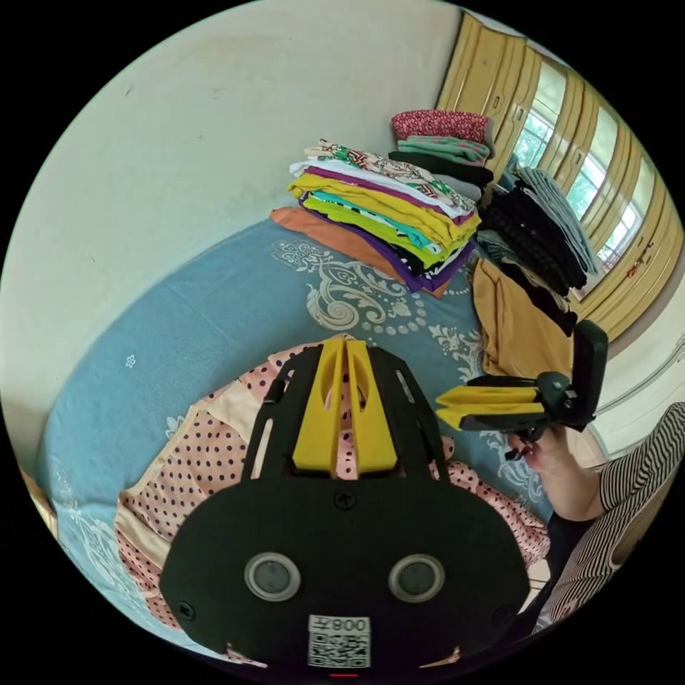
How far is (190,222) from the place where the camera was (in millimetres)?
336

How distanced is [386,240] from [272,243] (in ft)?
0.928

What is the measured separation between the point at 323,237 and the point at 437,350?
1.255 feet

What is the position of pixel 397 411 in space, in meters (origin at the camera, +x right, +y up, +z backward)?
(0.022, -0.026, -0.078)

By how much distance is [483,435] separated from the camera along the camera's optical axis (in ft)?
0.986

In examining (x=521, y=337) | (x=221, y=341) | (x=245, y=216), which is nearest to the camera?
(x=221, y=341)

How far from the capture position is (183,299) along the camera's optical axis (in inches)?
12.79

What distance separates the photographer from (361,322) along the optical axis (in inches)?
14.81

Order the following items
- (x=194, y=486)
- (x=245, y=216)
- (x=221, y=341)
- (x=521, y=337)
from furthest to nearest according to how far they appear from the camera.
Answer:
(x=245, y=216), (x=521, y=337), (x=221, y=341), (x=194, y=486)

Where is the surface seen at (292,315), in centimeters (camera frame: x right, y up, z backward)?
(-9.6, 6.1, -35.8)

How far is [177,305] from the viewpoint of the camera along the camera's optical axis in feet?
1.039

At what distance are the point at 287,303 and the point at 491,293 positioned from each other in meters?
0.527

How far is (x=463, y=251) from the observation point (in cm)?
50.9

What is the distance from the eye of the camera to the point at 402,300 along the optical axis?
16.77 inches

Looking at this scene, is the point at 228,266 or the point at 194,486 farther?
the point at 228,266

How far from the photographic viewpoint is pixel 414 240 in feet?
1.135

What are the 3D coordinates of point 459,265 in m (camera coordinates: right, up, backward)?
(0.319, 0.233, -0.475)

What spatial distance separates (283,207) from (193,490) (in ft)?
2.089

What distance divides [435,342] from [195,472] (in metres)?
0.472

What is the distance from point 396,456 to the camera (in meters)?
0.064

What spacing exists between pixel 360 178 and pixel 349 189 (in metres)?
0.034

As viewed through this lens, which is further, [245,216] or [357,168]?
[245,216]
